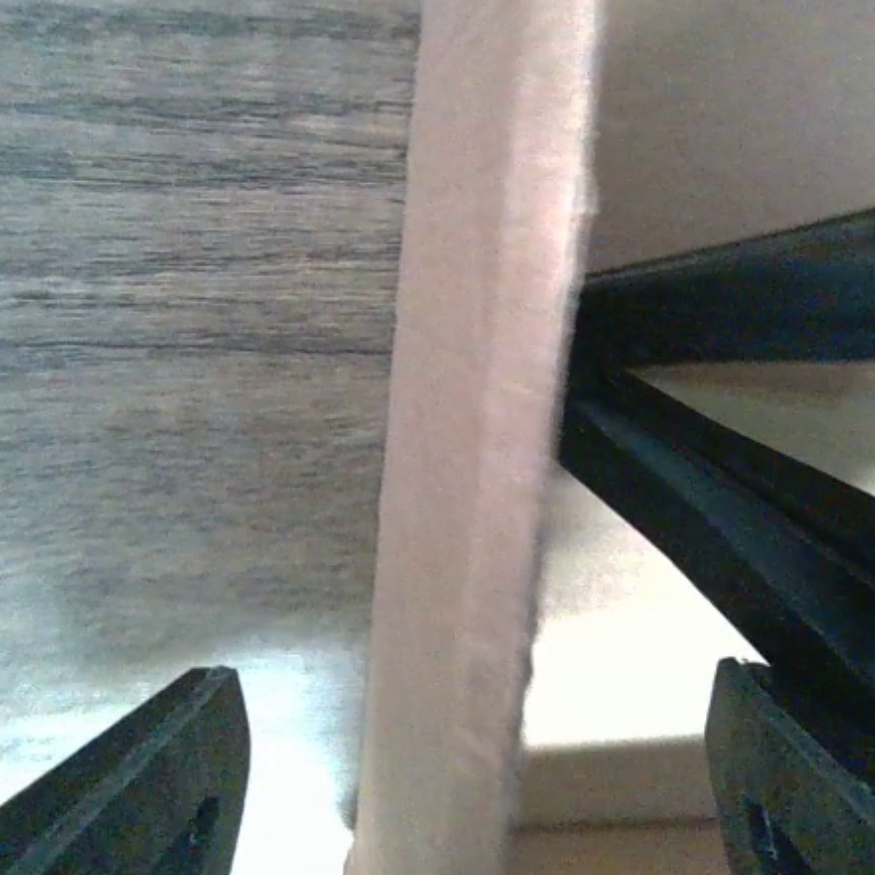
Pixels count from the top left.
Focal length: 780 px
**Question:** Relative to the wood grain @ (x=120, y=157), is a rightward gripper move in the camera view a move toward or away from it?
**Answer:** away from

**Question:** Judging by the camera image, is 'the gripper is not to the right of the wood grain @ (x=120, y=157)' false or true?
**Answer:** false

